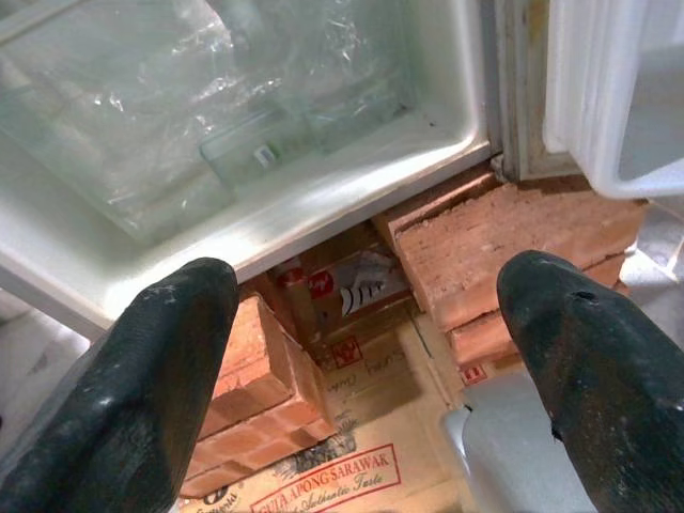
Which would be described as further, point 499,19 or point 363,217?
point 363,217

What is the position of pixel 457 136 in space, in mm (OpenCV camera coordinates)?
(106, -114, 404)

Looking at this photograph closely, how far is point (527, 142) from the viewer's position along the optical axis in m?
0.350

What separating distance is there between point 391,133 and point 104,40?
260 mm

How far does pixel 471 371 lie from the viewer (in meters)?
0.502

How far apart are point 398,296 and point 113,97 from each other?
40.2cm

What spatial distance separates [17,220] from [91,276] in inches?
3.03

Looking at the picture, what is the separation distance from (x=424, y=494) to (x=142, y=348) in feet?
1.520

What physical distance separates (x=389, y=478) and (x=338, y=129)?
1.230ft

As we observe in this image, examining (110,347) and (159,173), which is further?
(159,173)

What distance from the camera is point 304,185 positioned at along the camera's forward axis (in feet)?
1.421

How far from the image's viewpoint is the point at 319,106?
42.6 centimetres

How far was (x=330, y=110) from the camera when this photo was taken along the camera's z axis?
434mm

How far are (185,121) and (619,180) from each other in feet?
1.147

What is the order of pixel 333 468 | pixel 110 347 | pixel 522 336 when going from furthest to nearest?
pixel 333 468
pixel 522 336
pixel 110 347

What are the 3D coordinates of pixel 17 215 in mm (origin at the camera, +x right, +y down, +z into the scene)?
(-260, -34, 344)

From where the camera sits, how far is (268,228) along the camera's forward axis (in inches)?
16.35

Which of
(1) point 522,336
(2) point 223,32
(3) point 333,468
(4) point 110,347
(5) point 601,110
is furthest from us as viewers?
(3) point 333,468

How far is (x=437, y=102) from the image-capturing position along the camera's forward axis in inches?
16.71

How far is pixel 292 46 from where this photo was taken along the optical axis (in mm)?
378

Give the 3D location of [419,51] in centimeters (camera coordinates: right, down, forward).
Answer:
(7.2, -19.8, 41.4)

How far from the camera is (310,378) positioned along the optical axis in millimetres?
498

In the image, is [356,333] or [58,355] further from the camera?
[58,355]
